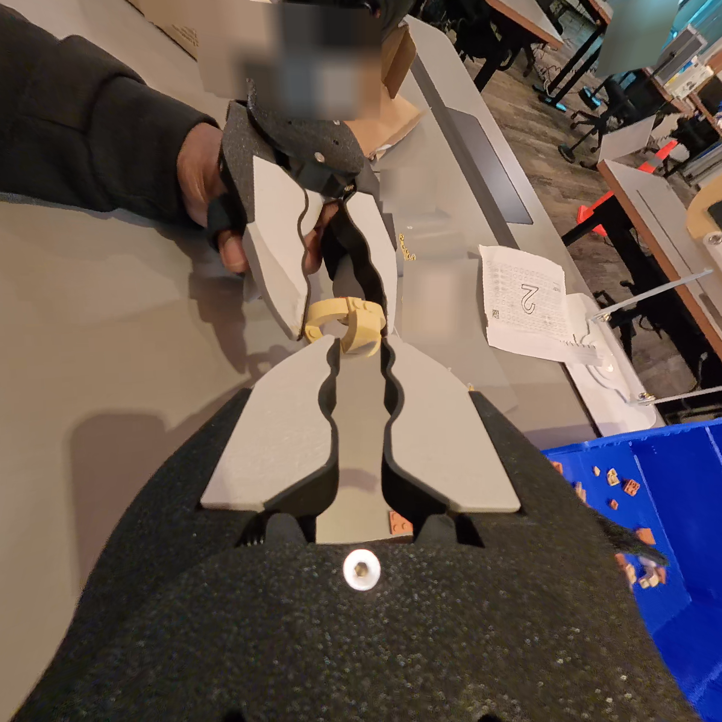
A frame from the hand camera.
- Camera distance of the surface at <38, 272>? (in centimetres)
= 20.0
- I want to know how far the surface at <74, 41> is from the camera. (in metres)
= 0.181
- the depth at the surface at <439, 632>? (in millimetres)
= 43
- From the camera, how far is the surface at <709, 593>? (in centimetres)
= 34.0
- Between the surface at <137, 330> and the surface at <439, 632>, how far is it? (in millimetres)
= 246
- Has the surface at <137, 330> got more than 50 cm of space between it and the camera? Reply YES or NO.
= NO
